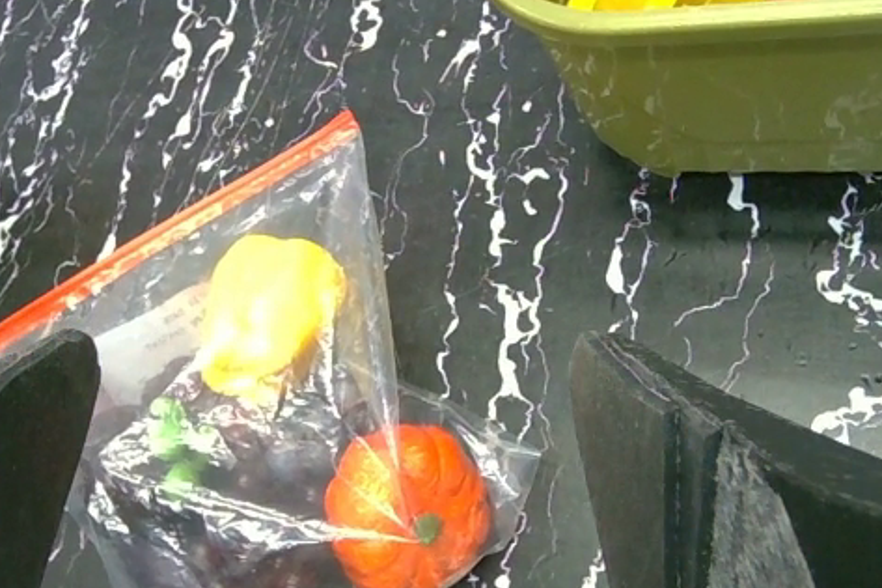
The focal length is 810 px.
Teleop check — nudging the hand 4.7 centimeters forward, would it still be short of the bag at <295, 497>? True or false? true
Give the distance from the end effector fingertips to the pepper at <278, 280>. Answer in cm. 26.2
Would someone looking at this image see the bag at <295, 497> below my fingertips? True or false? true
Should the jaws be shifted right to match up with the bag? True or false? false
